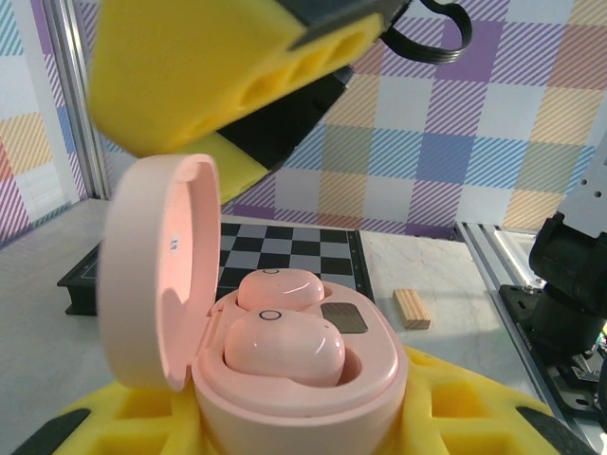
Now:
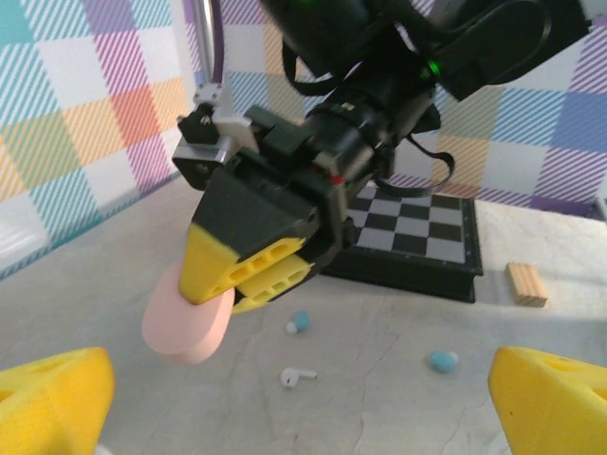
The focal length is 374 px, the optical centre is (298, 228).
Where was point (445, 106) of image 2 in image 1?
[323, 145]
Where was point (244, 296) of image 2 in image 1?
hidden
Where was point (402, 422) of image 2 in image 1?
out of view
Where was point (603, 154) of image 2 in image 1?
[456, 185]
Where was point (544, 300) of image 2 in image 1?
[428, 321]
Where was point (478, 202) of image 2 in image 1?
[362, 232]
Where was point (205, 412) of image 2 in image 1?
out of view
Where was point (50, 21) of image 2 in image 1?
out of view
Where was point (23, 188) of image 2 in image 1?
out of view
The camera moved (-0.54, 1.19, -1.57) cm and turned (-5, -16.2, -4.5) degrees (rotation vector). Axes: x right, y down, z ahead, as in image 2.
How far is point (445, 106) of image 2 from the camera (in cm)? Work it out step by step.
Match in image 1: (323, 145)
Lens distortion: small
Corrected for the turn = (323, 145) rotated by (5, 16.2, 4.5) degrees = (445, 110)
Disparity in y = 110 - 106 = 4 px, too small to triangulate
Estimated depth ~ 64.6 cm
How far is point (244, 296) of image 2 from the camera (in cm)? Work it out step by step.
Match in image 1: hidden, so can't triangulate
Estimated depth ~ 22.2 cm
